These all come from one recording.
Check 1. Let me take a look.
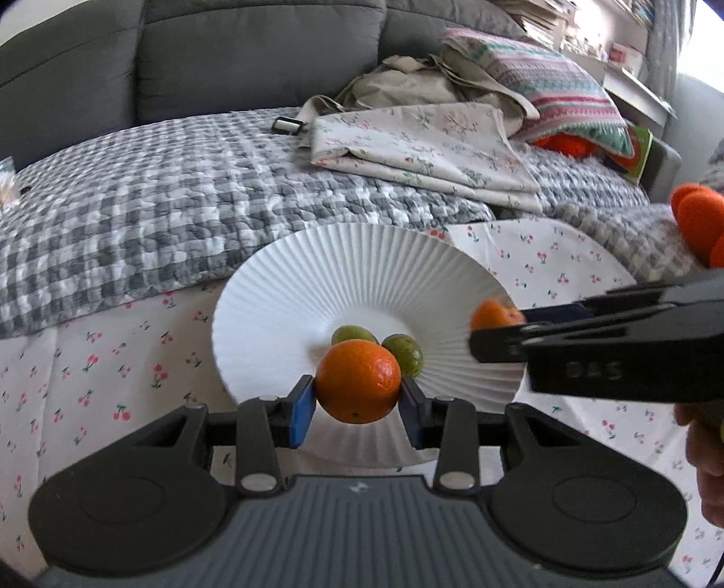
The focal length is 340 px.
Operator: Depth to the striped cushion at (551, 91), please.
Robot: about 452 mm
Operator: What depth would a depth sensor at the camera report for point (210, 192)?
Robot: about 296 mm
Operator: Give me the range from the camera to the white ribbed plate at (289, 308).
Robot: about 247 mm
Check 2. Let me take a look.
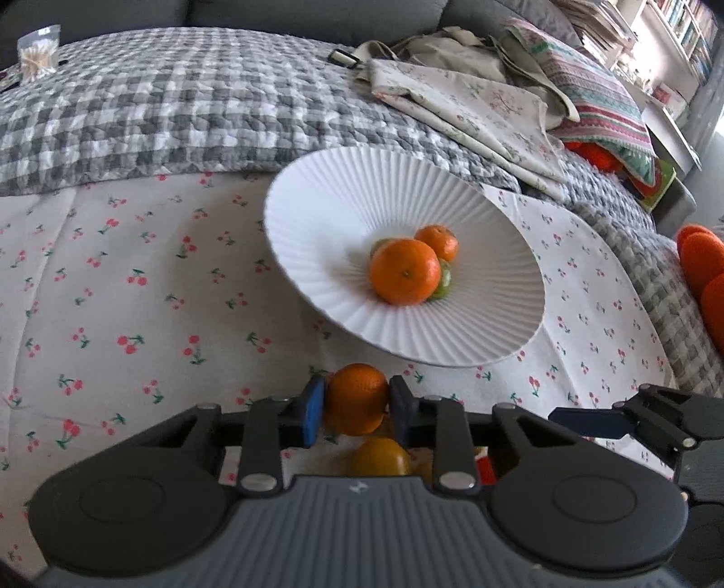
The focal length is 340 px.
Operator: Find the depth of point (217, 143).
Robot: about 248 mm
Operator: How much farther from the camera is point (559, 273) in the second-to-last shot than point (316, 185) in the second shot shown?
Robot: 77 mm
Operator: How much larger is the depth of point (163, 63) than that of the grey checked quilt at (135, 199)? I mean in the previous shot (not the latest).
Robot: about 232 mm
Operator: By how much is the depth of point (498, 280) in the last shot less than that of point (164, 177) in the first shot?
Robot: 56 mm
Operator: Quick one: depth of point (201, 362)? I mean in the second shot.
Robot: about 169 mm
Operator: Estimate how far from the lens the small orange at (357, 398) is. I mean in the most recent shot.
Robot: about 136 mm
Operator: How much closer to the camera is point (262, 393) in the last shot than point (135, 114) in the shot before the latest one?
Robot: 381 mm
